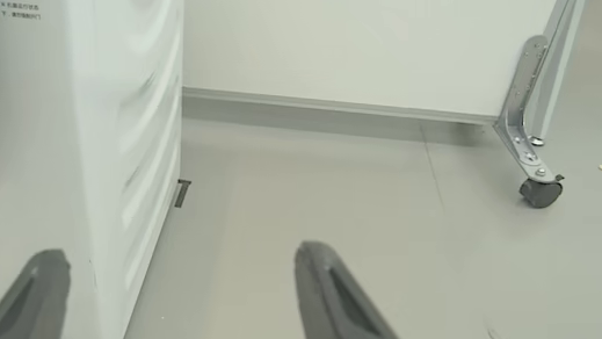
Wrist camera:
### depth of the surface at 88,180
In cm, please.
45.1 cm

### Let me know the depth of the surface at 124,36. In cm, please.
49.5 cm

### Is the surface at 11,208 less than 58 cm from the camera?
yes

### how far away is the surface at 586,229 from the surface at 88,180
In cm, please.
82.0 cm

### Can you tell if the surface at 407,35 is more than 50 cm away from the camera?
yes

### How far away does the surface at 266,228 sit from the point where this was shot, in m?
0.885 m

